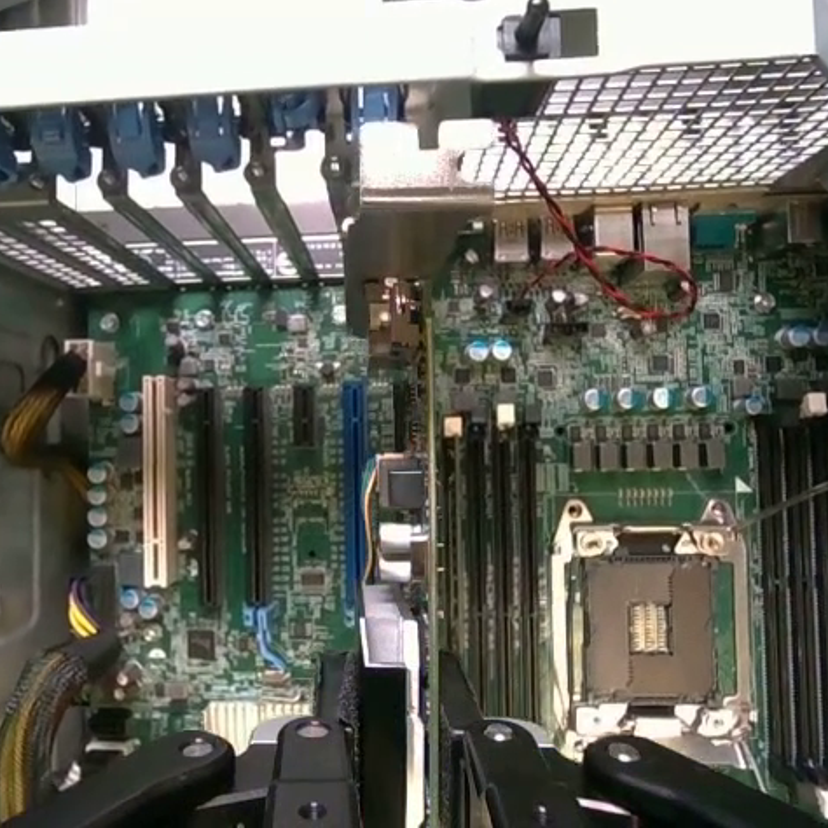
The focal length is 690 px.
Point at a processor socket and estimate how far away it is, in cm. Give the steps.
Location: (645, 627)
Edges: (551, 635), (750, 632)
Size in the image = √((750 - 551)² + (635 - 632)²) = 199 px
Actual size ≈ 7.8 cm
Distance = focal length × actual size / size in the image = 690 × 7.8 / 199 = 27.0 cm
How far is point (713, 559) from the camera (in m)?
0.268
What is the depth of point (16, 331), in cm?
25.8
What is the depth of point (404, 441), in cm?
28.4
